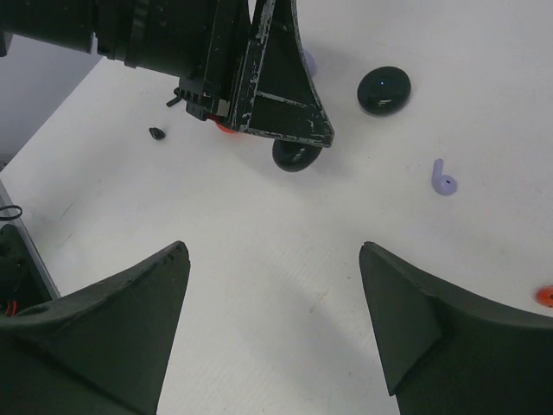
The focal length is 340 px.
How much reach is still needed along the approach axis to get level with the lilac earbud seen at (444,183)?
10.4 cm
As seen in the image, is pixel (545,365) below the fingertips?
yes
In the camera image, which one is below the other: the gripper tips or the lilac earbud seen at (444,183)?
the gripper tips
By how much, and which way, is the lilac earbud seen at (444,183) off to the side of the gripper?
13.4 cm right
